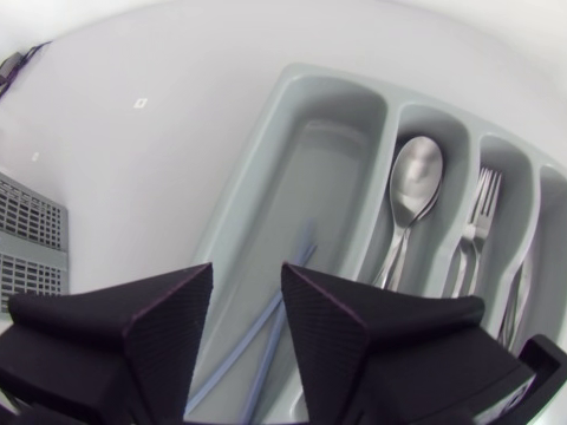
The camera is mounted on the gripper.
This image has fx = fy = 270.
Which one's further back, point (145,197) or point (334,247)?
point (145,197)
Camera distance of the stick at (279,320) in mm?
185 millimeters
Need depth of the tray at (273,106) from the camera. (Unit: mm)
178 millimeters
